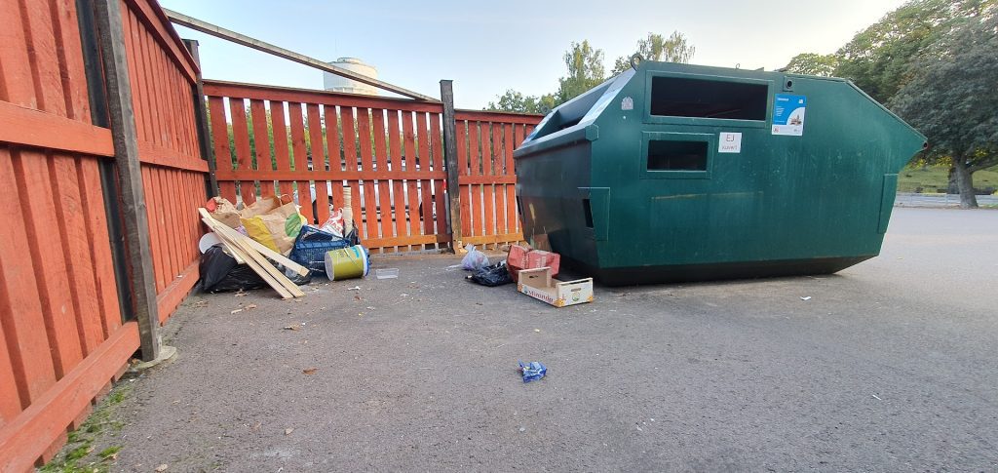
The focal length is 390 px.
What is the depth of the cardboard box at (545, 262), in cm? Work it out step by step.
Edge pixels: (526, 258), (560, 265)
Real size ≈ 32.0 cm
Apparent size = sqrt((560 - 526)^2 + (265 - 258)^2) = 35 px
Depth = focal length * real size / apparent size = 390 * 32.0 / 35 = 356.6 cm
